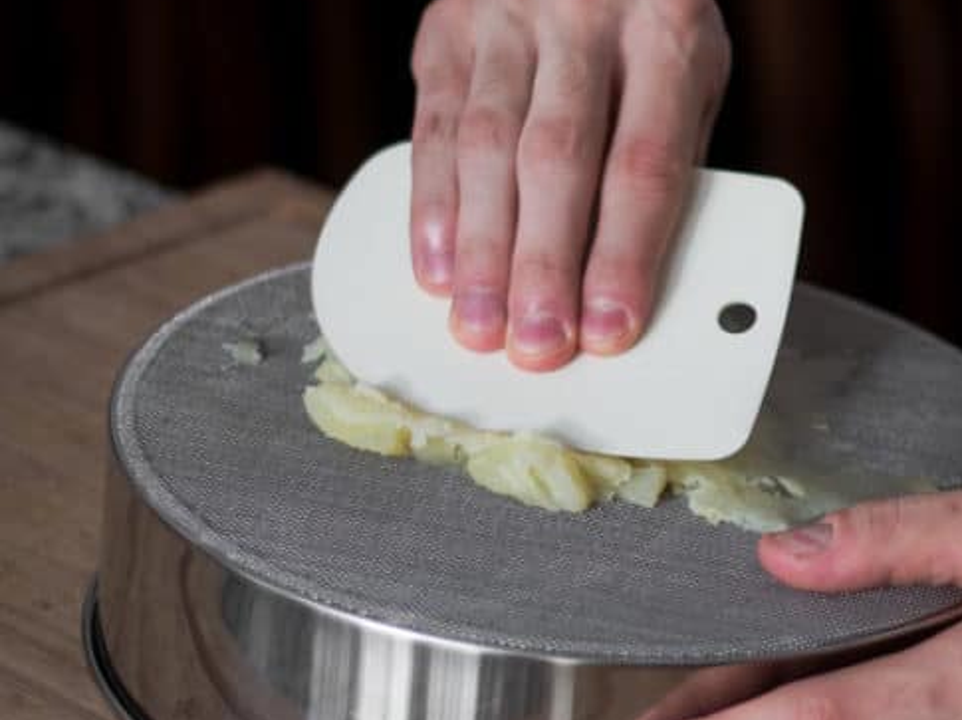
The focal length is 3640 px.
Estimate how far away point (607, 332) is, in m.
0.909
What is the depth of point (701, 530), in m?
0.892
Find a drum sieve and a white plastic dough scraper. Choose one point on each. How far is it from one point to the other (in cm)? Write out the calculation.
Drum sieve: at (473, 584), depth ~ 85.7 cm
White plastic dough scraper: at (584, 393), depth ~ 90.8 cm
Gap across the image ~ 5.2 cm
Depth gap = 90.8 - 85.7 = 5.1 cm
Total distance = sqrt(gap across the image**2 + depth gap**2) = sqrt(5.2**2 + 5.1**2) = 7.3 cm
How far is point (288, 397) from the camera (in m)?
0.931
